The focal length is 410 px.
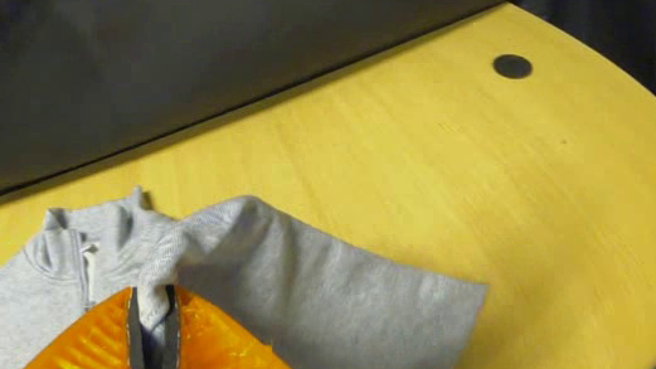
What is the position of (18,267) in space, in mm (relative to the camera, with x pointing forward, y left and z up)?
(366, 347, -130)

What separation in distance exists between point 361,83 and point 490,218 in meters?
0.284

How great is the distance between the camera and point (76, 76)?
0.400 meters

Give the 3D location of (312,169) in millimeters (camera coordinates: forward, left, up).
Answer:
(461, 17, 19)

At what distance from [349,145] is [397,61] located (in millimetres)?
191

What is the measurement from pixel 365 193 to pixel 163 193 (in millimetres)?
244

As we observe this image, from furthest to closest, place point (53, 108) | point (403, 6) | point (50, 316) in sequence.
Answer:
point (403, 6) > point (53, 108) > point (50, 316)

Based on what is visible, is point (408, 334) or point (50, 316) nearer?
point (408, 334)

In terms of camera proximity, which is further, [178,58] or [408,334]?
[178,58]

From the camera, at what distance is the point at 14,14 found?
1.009ft

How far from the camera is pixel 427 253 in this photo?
0.368m

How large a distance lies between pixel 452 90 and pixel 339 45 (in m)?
0.168

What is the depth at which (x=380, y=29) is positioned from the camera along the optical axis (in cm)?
53.0

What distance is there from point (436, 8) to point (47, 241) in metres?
0.641

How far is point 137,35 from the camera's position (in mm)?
399

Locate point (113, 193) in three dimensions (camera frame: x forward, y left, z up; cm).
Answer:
(47.4, 27.5, -1.9)

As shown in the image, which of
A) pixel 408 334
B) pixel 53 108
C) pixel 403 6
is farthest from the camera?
pixel 403 6

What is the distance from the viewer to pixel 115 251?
379 mm

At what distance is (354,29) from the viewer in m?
0.513

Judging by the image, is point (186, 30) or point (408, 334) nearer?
point (408, 334)

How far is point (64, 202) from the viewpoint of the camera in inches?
18.50

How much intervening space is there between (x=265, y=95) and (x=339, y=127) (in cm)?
12.6

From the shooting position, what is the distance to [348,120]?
0.508m
